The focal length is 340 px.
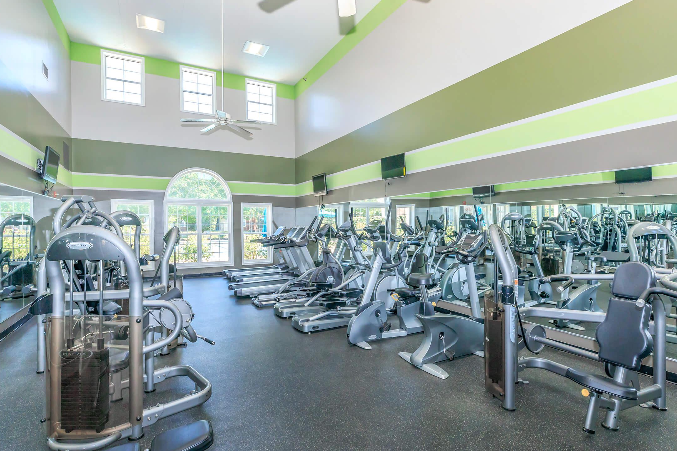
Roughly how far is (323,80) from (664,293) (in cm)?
827

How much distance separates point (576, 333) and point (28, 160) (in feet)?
26.2

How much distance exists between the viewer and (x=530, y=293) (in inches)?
187

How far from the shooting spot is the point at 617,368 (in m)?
2.41

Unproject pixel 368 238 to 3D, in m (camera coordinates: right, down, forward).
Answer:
(0.48, 0.21, 5.47)

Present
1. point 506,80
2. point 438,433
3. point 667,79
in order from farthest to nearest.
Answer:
point 506,80 → point 667,79 → point 438,433

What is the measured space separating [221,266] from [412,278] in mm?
7275

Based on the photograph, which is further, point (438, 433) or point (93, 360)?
point (438, 433)

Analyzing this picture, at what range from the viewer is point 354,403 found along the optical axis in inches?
105

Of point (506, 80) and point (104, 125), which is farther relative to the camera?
point (104, 125)

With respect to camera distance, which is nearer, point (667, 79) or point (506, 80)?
point (667, 79)

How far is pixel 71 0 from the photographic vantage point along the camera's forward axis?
6621 millimetres

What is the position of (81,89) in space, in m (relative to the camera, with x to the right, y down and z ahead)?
(-6.22, -3.27, 8.19)

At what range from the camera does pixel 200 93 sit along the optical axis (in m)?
9.54

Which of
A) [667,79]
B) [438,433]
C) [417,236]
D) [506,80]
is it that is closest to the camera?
[438,433]

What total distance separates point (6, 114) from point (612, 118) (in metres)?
7.36

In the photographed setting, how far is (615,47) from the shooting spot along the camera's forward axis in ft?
10.9

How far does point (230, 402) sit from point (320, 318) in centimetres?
214

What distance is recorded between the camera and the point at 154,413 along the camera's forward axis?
7.48ft

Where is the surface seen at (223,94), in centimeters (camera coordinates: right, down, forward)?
(-326, -369, 961)

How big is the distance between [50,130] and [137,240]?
14.0ft

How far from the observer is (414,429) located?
2.31 meters

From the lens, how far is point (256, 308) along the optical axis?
587cm
